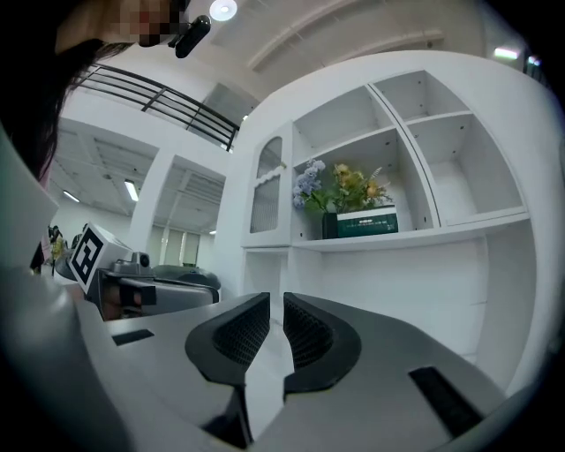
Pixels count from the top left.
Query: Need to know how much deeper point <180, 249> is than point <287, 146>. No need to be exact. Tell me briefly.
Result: 15 feet.
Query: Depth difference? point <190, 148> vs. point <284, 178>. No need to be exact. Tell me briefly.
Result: Roughly 3 feet farther from the camera.
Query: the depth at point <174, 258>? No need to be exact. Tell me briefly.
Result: Roughly 16 feet.
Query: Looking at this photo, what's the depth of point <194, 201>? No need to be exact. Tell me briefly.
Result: It's roughly 9 feet from the lens.
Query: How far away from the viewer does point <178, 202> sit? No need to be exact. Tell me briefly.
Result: Estimated at 9 feet.
